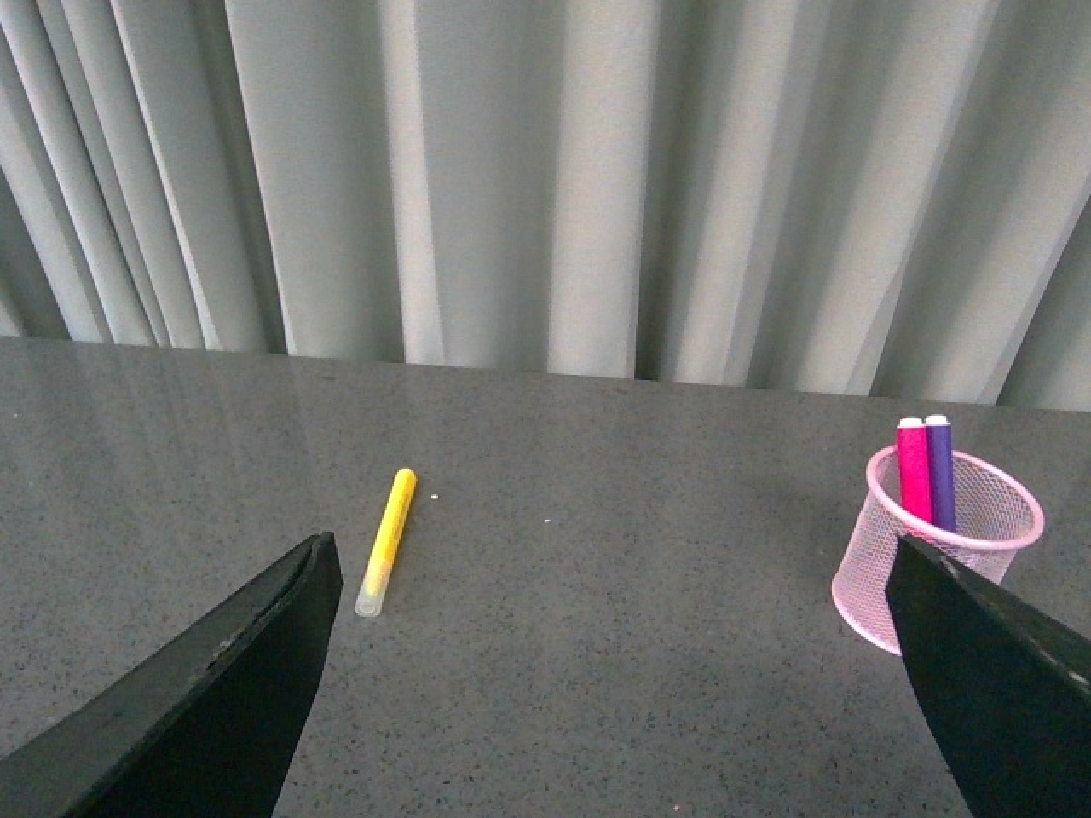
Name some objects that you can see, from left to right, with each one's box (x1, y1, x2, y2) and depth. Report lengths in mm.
1. yellow marker: [355, 469, 418, 617]; 423 mm
2. pink mesh cup: [832, 446, 1043, 654]; 393 mm
3. pink marker: [897, 418, 932, 523]; 366 mm
4. purple marker: [926, 414, 956, 532]; 370 mm

